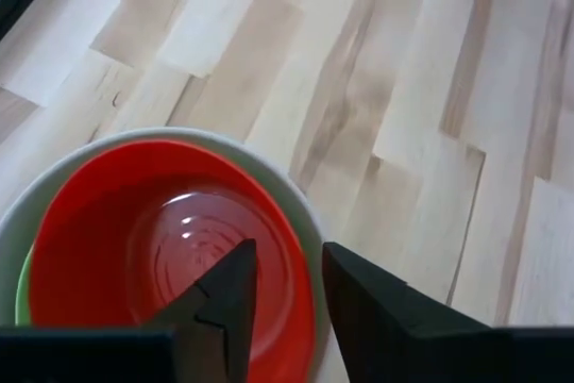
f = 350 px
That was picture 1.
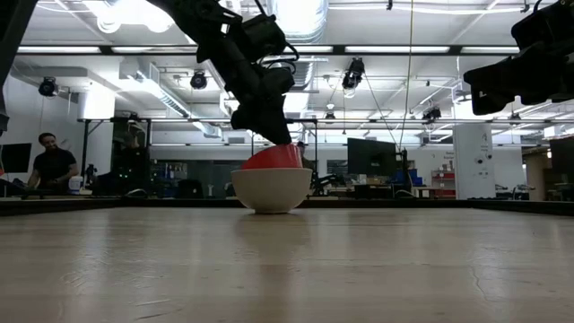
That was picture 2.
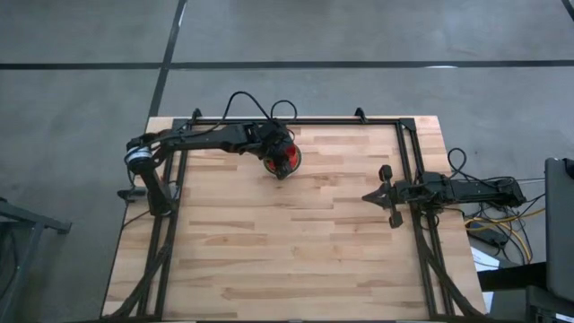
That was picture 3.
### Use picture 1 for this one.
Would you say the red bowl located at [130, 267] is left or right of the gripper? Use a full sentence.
The red bowl located at [130, 267] is positioned to the gripper's left.

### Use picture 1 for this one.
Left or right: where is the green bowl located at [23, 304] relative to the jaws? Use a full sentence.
The side of the gripper that the green bowl located at [23, 304] is on is the left.

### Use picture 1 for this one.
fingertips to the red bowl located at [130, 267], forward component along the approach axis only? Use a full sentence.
The approach-axis offset between the TCP and the red bowl located at [130, 267] is 6.5 centimeters.

